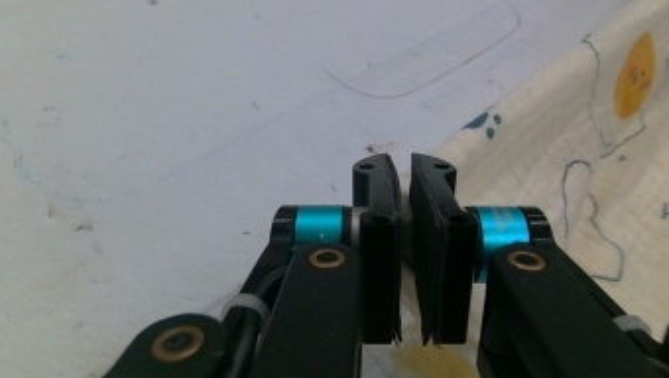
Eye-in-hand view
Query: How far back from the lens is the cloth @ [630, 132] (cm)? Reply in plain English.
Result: From the lens, the cloth @ [630, 132] is about 18.9 cm away.
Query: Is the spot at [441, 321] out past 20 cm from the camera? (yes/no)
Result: No
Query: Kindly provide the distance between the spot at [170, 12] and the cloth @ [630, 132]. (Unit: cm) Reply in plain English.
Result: From the spot at [170, 12] to the cloth @ [630, 132] it is 24.4 cm.
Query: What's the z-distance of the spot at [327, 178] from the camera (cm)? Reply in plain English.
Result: The spot at [327, 178] lies at roughly 17.7 cm from the camera.
